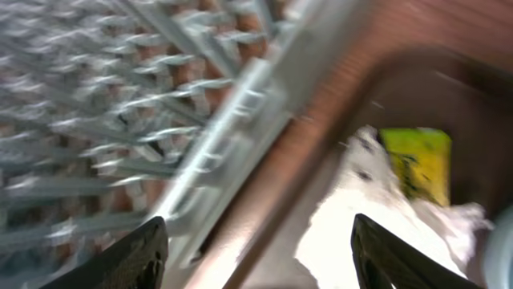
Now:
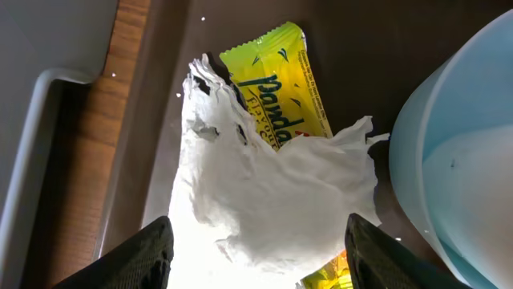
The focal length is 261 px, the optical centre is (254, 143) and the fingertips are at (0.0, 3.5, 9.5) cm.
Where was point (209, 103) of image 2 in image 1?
[369, 159]
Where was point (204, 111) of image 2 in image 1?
[364, 162]
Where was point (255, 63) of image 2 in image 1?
[406, 145]
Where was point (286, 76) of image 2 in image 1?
[426, 161]
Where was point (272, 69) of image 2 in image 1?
[418, 152]
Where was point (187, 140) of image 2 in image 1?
[344, 174]
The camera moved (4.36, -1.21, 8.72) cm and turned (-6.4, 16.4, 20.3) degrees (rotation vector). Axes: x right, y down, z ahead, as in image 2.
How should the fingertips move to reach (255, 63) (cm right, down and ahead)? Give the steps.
Same point in image 1: (406, 145)
Lens distortion: small
Without the rotation = (406, 145) rotated by (6.4, -16.4, -20.3) degrees = (308, 82)
Parallax in x = 308 − 255 = 53 px
Pixels from centre = 308 − 254 = 54 px
Depth = (focal length × move right − pixels from centre × move ahead) / parallax = (261 × 4.36 − 54 × 8.72) / 53 = (1137.96 − 470.88) / 53 = 667.08 / 53 = 12.6 cm
Right of the camera = (x − centre x) × depth / focal length = (255 − 254) × 12.6 / 261 = 0.0 cm
Down from the camera = (y − centre y) × depth / focal length = (63 − 143) × 12.6 / 261 = -3.9 cm
Offset = (right, down, depth) − fingertips = (0.0, -3.9, 12.6) − (0.0, 3.5, 9.5) = (0.0, -7.4, 3.1) cm
Between the fingers? no
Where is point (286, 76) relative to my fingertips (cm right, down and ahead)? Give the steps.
Same point in image 1: (426, 161)
Lens distortion: small
Without the rotation = (426, 161) rotated by (6.4, -16.4, -20.3) degrees = (327, 90)
Parallax in x = 327 − 286 = 41 px
Pixels from centre = 327 − 254 = 73 px
Depth = (focal length × move right − pixels from centre × move ahead) / parallax = (261 × 4.36 − 73 × 8.72) / 41 = (1137.96 − 636.56) / 41 = 501.4 / 41 = 12.2 cm
Right of the camera = (x − centre x) × depth / focal length = (286 − 254) × 12.2 / 261 = 1.5 cm
Down from the camera = (y − centre y) × depth / focal length = (76 − 143) × 12.2 / 261 = -3.1 cm
Offset = (right, down, depth) − fingertips = (1.5, -3.1, 12.2) − (0.0, 3.5, 9.5) = (1.5, -6.6, 2.7) cm
Between the fingers? no
